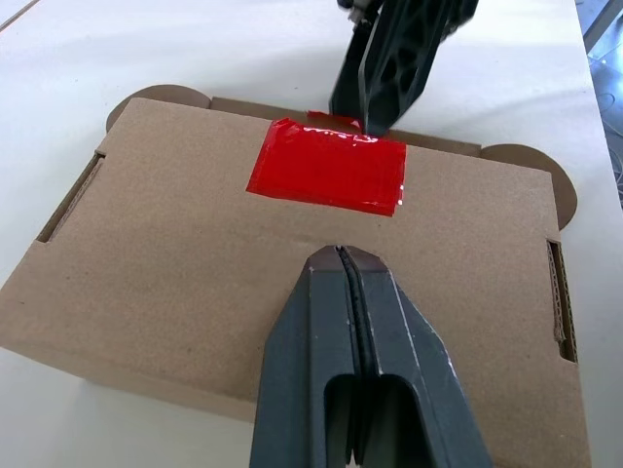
Estimate the physical length of the red tape from the picture.
Approximately 4.5cm
Which is at less depth: the red tape or the box?
The box
Estimate how far the box at x=150, y=290 lies from the red tape at x=310, y=165 in the physical scene.
Approximately 5.8cm
